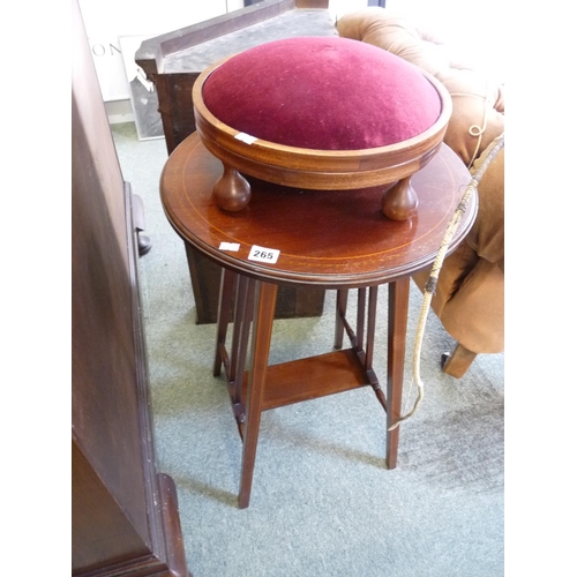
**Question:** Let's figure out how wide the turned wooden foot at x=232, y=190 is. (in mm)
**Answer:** 58 mm.

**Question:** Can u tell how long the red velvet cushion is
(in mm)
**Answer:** 347 mm.

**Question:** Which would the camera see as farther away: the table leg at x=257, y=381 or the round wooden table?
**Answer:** The table leg.

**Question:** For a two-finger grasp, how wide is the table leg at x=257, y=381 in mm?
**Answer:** 28 mm.

